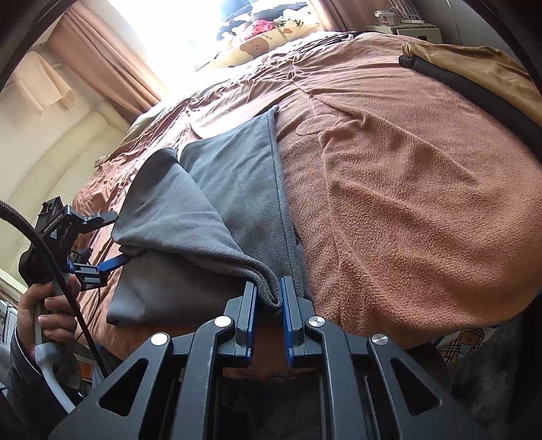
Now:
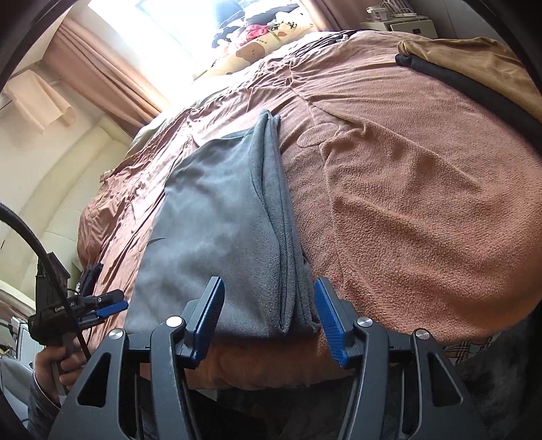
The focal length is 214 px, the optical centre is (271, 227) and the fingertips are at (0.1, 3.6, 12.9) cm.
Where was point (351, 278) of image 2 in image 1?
[347, 259]
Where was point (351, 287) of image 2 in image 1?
[347, 267]
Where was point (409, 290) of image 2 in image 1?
[406, 274]
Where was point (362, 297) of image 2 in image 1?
[359, 278]
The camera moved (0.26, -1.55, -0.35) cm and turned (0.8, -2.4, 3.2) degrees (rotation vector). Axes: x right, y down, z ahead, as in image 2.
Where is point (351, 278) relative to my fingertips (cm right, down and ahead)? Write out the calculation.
Same point in image 1: (347, 259)
Lens distortion: too large to triangulate
Estimated depth ≈ 14.0 cm
Right of the camera ≈ 5.6 cm
Down from the camera ≈ 3.6 cm
Offset = (right, down, depth) - fingertips = (5.6, 3.6, 14.0) - (0.1, 3.6, 12.9) = (5.5, 0.0, 1.1) cm
Is that point where the fingertips would close? no
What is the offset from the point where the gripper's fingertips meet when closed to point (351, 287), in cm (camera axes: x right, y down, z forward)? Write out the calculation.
Same point in image 1: (347, 267)
Lens distortion: too large to triangulate
Estimated depth ≈ 13.7 cm
Right of the camera ≈ 5.6 cm
Down from the camera ≈ 4.1 cm
Offset = (right, down, depth) - fingertips = (5.6, 4.1, 13.7) - (0.1, 3.6, 12.9) = (5.5, 0.5, 0.8) cm
Is that point where the fingertips would close? no
